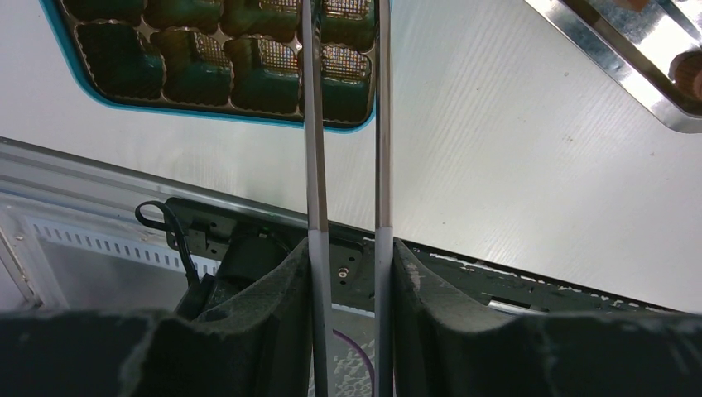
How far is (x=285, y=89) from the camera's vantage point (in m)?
0.22

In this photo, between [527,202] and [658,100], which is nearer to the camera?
[658,100]

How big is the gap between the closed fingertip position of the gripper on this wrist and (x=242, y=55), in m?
0.14

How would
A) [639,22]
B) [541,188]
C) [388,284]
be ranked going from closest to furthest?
[388,284] → [639,22] → [541,188]

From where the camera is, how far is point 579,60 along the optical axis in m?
0.23

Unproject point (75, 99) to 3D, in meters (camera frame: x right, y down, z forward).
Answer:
(-0.229, -0.082, 0.288)

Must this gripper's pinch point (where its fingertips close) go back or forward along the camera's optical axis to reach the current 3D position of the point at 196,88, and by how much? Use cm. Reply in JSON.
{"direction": "forward", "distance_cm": 7.4}

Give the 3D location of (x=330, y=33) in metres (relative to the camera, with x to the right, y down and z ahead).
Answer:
(-0.015, -0.096, 0.205)

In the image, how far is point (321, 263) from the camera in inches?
4.74

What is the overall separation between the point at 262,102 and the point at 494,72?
0.16 m

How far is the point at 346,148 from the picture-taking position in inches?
11.56

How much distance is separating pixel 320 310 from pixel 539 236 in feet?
0.93

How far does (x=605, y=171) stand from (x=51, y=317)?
1.116ft

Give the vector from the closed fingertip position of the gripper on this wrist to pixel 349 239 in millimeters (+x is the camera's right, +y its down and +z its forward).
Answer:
(-5, 20, 204)

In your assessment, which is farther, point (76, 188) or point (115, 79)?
point (76, 188)

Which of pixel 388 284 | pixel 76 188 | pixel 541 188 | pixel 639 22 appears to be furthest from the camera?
pixel 76 188

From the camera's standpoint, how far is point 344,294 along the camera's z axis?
40.3 cm

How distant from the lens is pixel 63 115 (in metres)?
0.30

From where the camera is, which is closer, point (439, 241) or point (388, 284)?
point (388, 284)

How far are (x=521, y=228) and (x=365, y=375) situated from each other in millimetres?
339

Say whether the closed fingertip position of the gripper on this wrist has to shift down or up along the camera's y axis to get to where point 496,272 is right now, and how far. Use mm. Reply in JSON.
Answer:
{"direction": "down", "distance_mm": 56}

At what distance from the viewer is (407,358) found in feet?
0.27

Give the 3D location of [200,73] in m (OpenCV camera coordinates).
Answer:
(-0.098, -0.080, 0.224)

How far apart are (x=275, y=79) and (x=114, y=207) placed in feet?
0.82

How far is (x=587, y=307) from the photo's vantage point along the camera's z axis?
390mm

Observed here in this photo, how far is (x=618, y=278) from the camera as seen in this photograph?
0.36m

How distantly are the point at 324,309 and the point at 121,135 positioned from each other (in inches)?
11.26
